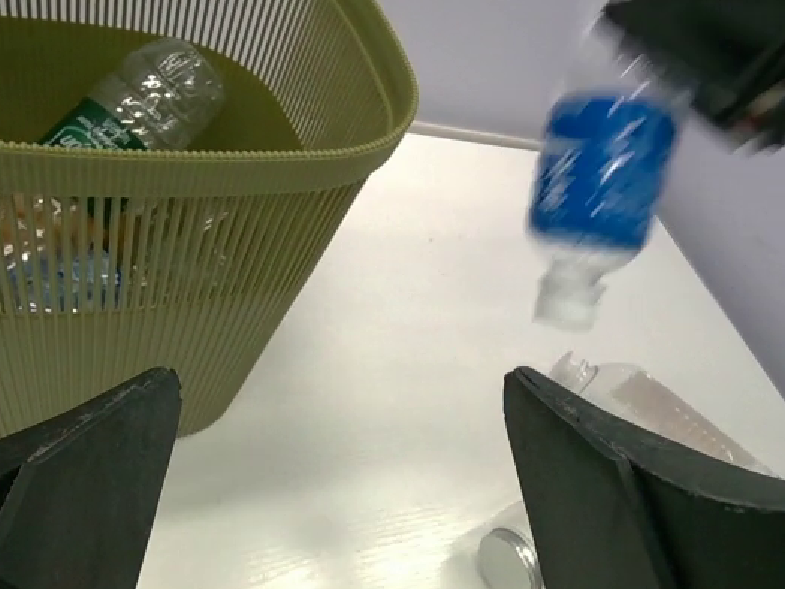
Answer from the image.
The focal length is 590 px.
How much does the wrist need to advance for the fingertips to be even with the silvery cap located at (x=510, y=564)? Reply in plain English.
Along the gripper's pointing direction, the silvery cap located at (x=510, y=564) lies ahead of the fingertips by 4.0 centimeters.
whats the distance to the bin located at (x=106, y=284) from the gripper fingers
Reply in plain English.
The straight-line distance between the gripper tips and the bin located at (x=106, y=284) is 13.9 centimeters.
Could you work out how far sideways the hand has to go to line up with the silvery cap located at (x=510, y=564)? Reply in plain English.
For the fingers to line up with the silvery cap located at (x=510, y=564), the hand should shift 11.3 centimeters to the right.
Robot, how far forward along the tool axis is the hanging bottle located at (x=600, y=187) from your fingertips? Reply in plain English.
The forward offset of the hanging bottle located at (x=600, y=187) from the gripper's fingertips along the approach axis is 12.0 centimeters.
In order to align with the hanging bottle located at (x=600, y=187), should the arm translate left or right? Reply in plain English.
With respect to the fingers, the hanging bottle located at (x=600, y=187) is located on the right.
